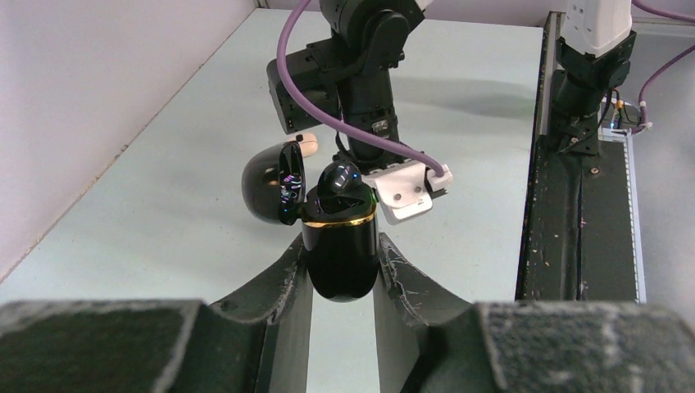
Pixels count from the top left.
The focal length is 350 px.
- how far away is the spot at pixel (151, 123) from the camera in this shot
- 70.8 cm
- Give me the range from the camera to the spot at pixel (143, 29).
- 67.6 cm
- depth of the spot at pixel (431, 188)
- 32.0 cm
